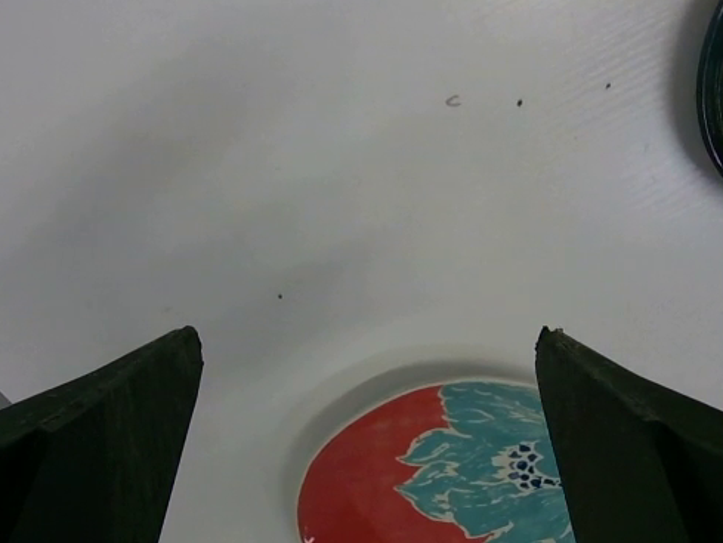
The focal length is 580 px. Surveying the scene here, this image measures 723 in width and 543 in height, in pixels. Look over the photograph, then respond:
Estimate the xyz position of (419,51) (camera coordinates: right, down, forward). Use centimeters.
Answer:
(2.7, -10.1, 26.4)

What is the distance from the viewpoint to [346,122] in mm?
279

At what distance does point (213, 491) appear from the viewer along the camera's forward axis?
0.383m

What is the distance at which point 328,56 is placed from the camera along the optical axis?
26.8 centimetres

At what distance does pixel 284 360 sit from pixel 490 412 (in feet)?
0.399

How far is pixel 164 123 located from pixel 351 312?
0.135 metres

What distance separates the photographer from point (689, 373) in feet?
1.064

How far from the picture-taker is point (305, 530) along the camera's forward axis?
0.356 metres

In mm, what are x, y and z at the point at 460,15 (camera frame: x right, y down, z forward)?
(45, -115, 257)

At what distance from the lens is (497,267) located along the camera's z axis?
30.5 cm

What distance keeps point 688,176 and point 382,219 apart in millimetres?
155

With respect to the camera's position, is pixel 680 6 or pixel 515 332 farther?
pixel 515 332

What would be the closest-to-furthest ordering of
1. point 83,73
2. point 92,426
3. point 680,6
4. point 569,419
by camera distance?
1. point 92,426
2. point 569,419
3. point 680,6
4. point 83,73

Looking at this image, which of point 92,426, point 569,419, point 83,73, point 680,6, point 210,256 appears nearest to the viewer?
point 92,426

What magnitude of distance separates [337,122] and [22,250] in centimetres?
18.5

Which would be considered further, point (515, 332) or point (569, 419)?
point (515, 332)

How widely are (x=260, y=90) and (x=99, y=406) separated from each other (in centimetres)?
20.6

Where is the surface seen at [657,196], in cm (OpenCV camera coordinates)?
(14.9, -3.8, 28.4)

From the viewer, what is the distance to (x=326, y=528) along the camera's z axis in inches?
14.22

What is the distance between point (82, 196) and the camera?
0.304 metres

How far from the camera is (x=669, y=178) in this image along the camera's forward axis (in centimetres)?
27.9

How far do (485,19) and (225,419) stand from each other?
0.266 metres

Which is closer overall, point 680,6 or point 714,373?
point 680,6
